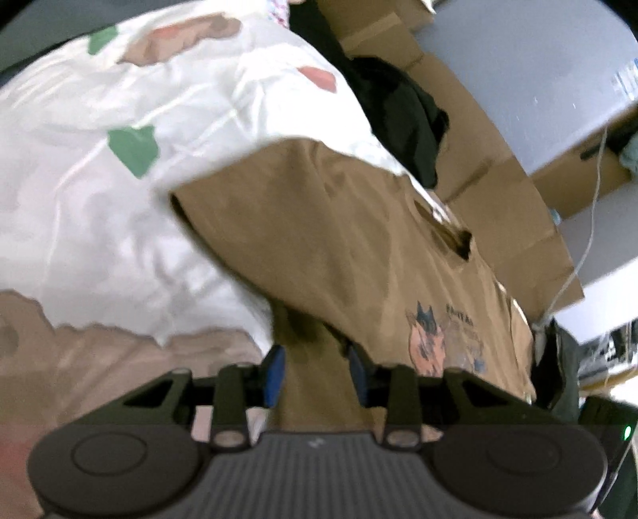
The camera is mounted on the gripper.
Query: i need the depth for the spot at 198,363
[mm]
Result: About 170 mm
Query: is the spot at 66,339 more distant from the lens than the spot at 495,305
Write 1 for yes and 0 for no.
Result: 0
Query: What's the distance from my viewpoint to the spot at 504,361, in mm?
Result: About 468 mm
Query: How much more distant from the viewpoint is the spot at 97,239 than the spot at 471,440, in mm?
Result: About 104 mm
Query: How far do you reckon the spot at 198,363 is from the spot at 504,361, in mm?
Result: About 534 mm
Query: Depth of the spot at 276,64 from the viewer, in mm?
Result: About 304 mm
